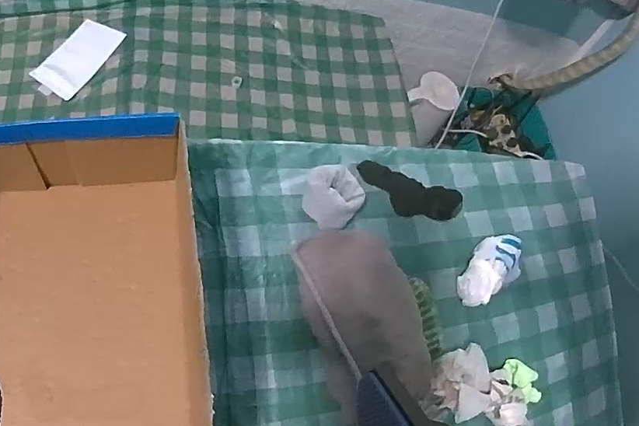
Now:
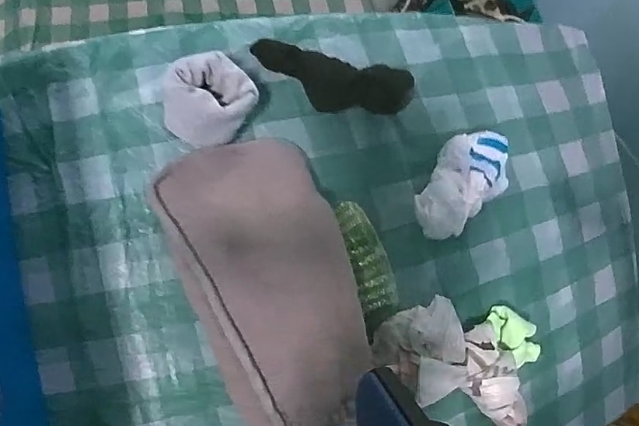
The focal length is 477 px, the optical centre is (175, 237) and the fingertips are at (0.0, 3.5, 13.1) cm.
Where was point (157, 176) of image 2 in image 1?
[295, 245]
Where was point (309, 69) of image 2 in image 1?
[394, 185]
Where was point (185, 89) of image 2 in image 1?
[324, 186]
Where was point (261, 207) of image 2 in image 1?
[367, 274]
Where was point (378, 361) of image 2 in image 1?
[430, 389]
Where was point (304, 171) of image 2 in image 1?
[390, 253]
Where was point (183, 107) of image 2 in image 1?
[321, 199]
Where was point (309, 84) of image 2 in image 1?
[393, 195]
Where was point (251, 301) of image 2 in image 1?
[359, 333]
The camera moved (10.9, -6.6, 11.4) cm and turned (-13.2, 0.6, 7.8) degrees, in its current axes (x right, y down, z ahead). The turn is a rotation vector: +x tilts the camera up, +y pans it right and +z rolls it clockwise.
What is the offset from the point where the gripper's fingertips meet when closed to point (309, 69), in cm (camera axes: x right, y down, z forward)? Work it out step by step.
Match in image 1: (394, 185)
Lens distortion: too large to triangulate
Estimated depth ≈ 29.5 cm
Right of the camera ≈ 8.9 cm
Down from the camera ≈ -11.1 cm
From the fingertips = (right, down, depth) - fingertips = (8.9, -11.1, 29.5) - (0.0, 3.5, 13.1) = (8.9, -14.6, 16.4) cm
Between the fingers? no
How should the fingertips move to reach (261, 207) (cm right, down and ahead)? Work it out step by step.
Match in image 1: (367, 274)
Lens distortion: too large to triangulate
Estimated depth ≈ 28.0 cm
Right of the camera = (x - centre x) × depth / focal length = (261 - 175) × 28.0 / 477 = 5.0 cm
Down from the camera = (y - centre y) × depth / focal length = (207 - 237) × 28.0 / 477 = -1.8 cm
From the fingertips = (right, down, depth) - fingertips = (5.0, -1.8, 28.0) - (0.0, 3.5, 13.1) = (5.0, -5.3, 14.9) cm
Between the fingers? no
